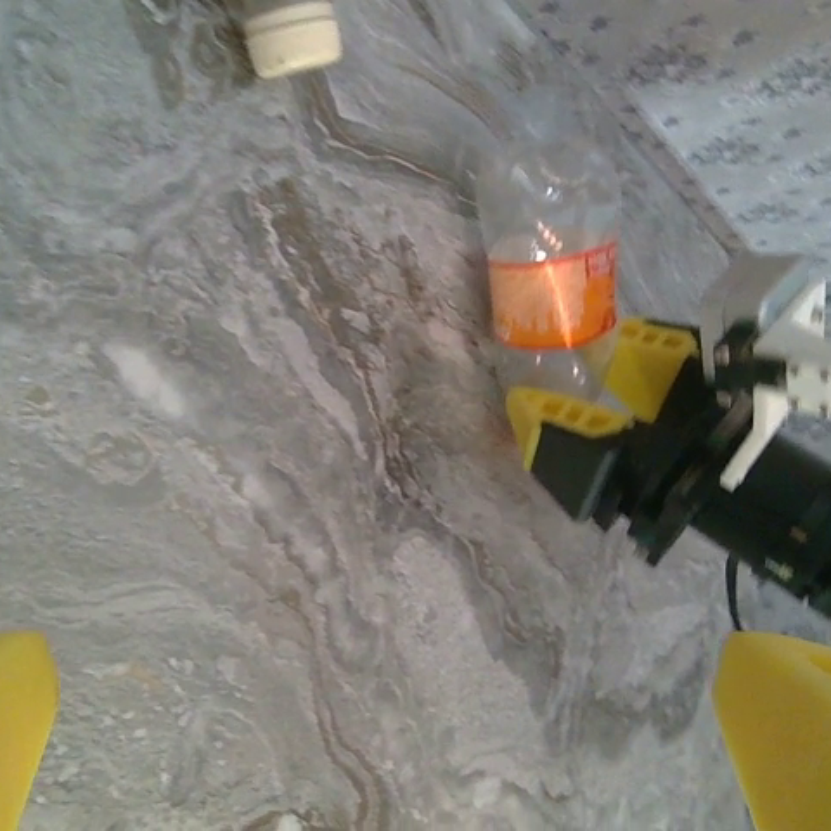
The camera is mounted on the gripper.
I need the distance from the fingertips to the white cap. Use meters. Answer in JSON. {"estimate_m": 0.211}
